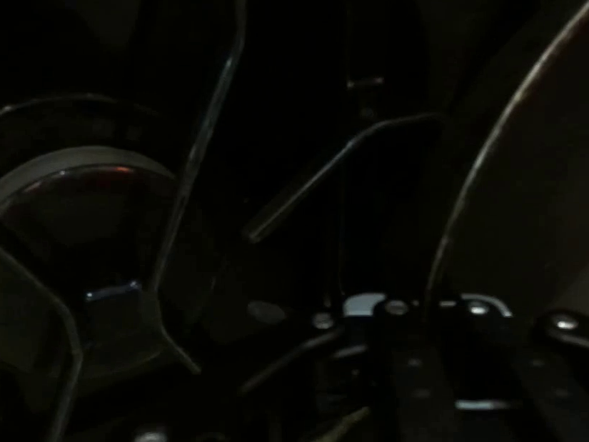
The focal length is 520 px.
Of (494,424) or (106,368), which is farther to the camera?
(106,368)

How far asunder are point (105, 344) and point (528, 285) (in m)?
0.163

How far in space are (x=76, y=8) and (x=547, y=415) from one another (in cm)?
17.2

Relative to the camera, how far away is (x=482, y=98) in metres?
0.134

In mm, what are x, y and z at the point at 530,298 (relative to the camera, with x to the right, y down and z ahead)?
(94, 31, 206)

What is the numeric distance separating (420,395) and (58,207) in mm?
141

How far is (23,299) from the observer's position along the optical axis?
0.609 ft

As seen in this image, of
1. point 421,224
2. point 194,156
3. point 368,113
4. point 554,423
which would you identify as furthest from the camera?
point 368,113

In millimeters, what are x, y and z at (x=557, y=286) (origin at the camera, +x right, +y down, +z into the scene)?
(106, 27, 208)

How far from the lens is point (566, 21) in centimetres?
11.9

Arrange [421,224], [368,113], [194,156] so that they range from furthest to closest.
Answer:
1. [368,113]
2. [194,156]
3. [421,224]

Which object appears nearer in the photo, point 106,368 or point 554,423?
point 554,423

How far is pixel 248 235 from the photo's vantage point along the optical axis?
0.615ft

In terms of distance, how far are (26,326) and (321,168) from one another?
0.396 ft

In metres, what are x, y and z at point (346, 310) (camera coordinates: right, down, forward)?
(0.013, 0.023, 0.130)

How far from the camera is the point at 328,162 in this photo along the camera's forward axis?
18.6 cm

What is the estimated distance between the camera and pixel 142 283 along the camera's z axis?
179 millimetres

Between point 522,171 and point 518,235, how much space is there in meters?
0.027

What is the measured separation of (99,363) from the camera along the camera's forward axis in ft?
0.673

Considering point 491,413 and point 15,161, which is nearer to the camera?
point 491,413

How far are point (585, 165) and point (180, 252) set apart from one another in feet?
0.508

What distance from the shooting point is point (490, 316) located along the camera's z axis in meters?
0.122

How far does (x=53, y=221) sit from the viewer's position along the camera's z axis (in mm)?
180
